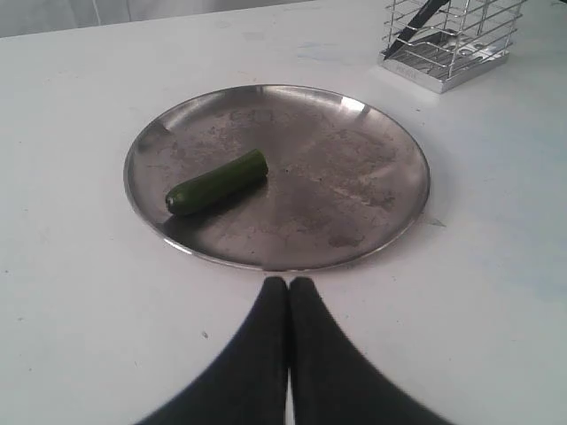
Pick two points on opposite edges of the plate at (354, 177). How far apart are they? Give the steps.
True size ≈ 25.5 cm
Edges: (124, 178), (429, 178)
Size in the image = 429 - 124 = 305 px
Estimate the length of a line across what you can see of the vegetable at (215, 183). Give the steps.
True size ≈ 2.5 cm
Edges: (210, 171), (223, 199)
Size in the image = √((223 - 210)² + (199 - 171)²) = 31 px
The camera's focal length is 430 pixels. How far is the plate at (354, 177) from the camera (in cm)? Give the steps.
Depth = focal length × true size / size in the image = 430 × 25.5 / 305 = 36.0 cm
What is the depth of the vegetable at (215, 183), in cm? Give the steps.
Depth = focal length × true size / size in the image = 430 × 2.5 / 31 = 34.7 cm
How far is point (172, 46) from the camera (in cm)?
60.9
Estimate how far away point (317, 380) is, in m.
0.07
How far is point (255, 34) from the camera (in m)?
0.65
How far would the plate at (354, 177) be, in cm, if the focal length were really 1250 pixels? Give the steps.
Depth = focal length × true size / size in the image = 1250 × 25.5 / 305 = 104.5 cm
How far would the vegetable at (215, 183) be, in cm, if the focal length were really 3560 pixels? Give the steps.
Depth = focal length × true size / size in the image = 3560 × 2.5 / 31 = 287.1 cm
